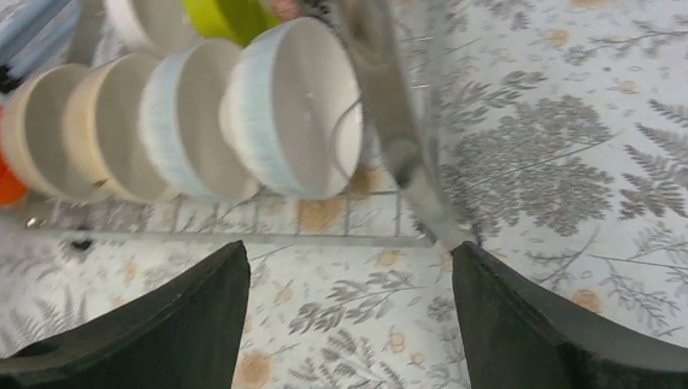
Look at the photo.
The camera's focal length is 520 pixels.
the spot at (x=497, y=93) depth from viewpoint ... 40.4 cm.
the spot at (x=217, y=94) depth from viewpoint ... 35.0 cm.
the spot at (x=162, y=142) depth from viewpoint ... 33.2 cm.
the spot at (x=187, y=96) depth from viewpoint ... 33.4 cm.
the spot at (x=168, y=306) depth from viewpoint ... 9.6 cm.
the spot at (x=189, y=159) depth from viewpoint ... 33.2 cm.
